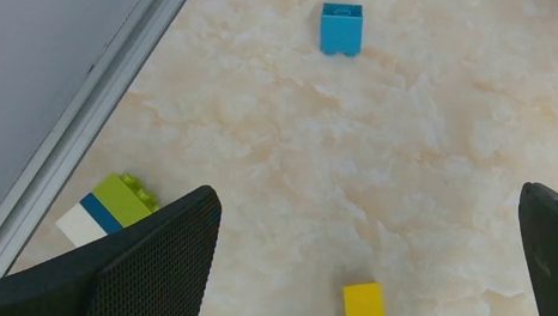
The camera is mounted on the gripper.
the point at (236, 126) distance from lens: 40.0 centimetres
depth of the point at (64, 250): 39.4 centimetres
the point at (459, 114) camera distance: 38.3 centimetres
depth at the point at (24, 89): 41.5 centimetres
